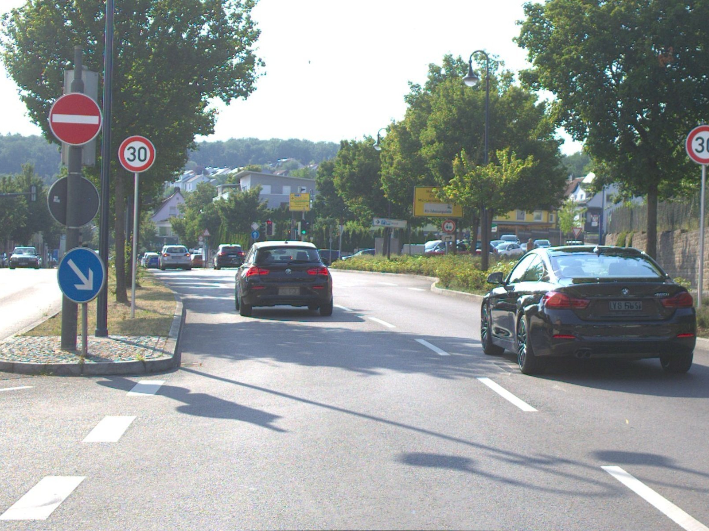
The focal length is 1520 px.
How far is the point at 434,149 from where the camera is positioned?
171 feet

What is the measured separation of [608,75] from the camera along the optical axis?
82.3 ft

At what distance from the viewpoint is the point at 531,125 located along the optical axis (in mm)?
51253

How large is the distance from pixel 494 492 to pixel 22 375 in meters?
8.09

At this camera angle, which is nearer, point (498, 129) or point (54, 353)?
point (54, 353)

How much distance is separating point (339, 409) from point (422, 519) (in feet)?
16.6

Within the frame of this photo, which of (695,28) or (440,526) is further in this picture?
(695,28)

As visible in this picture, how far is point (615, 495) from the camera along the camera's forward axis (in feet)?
29.1

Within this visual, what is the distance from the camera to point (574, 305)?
15.5m

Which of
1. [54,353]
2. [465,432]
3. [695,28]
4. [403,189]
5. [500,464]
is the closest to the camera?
[500,464]

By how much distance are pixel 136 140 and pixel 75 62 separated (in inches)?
201

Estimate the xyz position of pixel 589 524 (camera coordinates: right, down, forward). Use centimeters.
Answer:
(125, 136, 806)

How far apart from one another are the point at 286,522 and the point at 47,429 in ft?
14.0

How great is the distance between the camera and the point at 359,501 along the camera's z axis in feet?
28.3

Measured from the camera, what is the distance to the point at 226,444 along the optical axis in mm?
11000

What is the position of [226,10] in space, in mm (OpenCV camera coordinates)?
(-2452, -4839, 28983)

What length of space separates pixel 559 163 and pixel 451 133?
379 cm

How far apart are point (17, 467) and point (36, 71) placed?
62.7ft

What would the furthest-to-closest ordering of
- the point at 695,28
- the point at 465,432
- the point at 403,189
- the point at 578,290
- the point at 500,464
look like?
the point at 403,189
the point at 695,28
the point at 578,290
the point at 465,432
the point at 500,464

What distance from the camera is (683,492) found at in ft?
29.6

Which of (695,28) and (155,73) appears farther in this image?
(155,73)

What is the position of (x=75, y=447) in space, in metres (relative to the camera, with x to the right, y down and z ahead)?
(-1.98, 1.28, 10.77)

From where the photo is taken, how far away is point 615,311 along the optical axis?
1518 cm
